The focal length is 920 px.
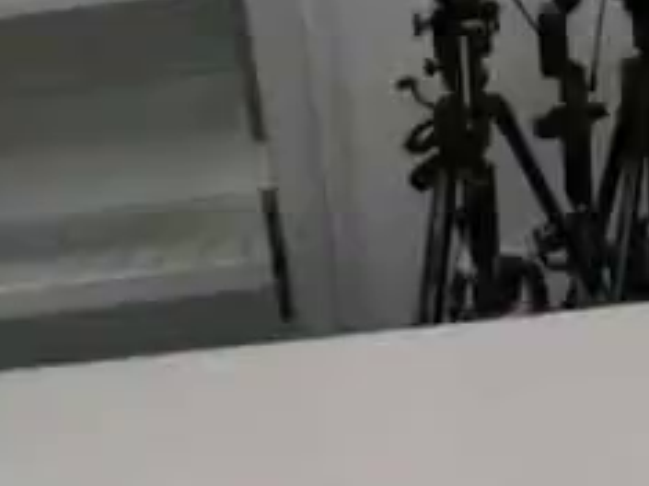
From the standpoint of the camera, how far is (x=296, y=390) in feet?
2.046

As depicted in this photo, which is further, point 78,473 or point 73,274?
point 73,274

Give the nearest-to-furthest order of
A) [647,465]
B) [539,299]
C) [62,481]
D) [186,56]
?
[647,465] → [62,481] → [539,299] → [186,56]

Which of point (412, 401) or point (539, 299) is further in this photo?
point (539, 299)

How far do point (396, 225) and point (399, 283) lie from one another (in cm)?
10.9

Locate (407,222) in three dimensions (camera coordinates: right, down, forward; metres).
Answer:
(0.154, -0.035, 1.673)

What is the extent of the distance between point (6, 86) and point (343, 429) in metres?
1.169

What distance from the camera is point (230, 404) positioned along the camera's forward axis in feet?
2.036

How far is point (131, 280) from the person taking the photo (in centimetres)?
119.9

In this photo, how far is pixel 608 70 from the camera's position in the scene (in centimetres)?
151.2

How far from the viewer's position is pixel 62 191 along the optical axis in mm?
1581

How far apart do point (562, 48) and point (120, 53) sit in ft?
2.303

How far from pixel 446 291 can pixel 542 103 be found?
51.1cm

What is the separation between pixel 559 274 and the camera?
4.211 feet

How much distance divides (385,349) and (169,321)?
95.5 cm

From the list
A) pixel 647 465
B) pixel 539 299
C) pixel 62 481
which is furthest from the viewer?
pixel 539 299

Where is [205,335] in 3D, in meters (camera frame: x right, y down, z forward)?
(-0.197, 0.159, 1.573)

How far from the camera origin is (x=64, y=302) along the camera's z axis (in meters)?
1.213

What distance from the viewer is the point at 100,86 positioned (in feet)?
5.030

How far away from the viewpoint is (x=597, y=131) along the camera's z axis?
1.396 m

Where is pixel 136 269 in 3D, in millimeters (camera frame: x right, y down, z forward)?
(-247, 38, 1261)

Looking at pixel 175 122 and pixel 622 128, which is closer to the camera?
pixel 622 128

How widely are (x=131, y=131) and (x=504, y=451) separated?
3.808ft
